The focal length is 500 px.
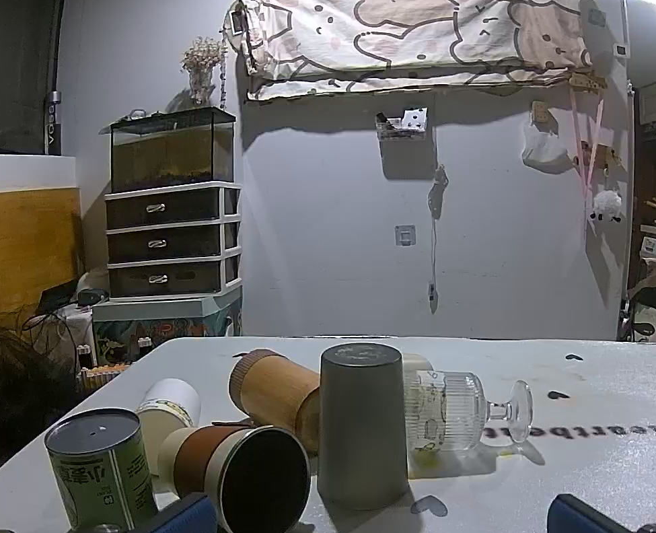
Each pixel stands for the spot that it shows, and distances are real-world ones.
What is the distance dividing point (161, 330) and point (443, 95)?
96.8cm

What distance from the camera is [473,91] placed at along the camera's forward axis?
4.317ft

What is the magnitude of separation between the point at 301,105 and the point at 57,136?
81.1 centimetres

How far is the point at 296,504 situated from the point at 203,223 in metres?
0.991

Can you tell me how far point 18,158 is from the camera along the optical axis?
121.4cm

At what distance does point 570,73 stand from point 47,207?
5.018 feet

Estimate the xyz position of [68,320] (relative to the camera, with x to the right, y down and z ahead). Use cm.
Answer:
(-68.0, 10.7, 118.5)

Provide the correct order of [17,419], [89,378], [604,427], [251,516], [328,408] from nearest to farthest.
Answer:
[251,516] → [328,408] → [604,427] → [17,419] → [89,378]

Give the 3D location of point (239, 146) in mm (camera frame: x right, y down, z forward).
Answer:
(-260, -357, 1430)

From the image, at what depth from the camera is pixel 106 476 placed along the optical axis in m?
0.288

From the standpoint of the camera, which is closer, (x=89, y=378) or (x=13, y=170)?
(x=89, y=378)

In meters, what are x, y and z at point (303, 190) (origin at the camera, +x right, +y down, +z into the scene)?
(-0.070, -0.219, 1.423)

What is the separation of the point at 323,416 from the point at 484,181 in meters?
1.134

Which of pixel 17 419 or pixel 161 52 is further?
pixel 161 52

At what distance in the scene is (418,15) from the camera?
1287 mm

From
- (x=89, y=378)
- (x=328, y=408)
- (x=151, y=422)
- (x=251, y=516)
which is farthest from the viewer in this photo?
(x=89, y=378)

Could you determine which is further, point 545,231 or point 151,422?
point 545,231

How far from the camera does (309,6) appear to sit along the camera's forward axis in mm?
1329

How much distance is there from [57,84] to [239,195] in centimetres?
81.0

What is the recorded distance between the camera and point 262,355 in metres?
0.504

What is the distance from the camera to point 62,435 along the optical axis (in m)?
0.306

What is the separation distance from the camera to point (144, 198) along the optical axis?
4.099 feet

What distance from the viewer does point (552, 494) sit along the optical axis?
0.345 m
